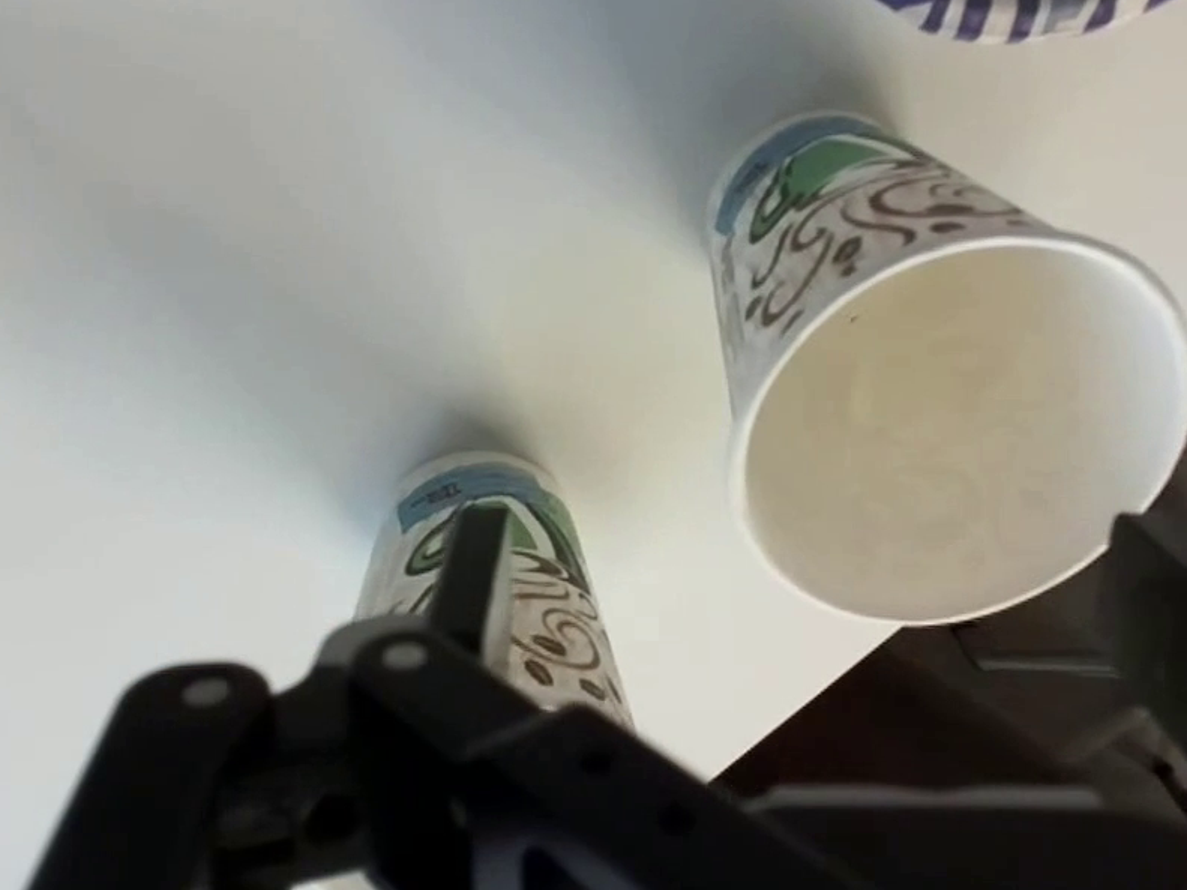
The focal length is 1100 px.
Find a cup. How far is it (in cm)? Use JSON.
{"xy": [956, 348], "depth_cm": 27.2}
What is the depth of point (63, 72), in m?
0.263
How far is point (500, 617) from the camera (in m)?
0.140
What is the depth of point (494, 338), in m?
0.313
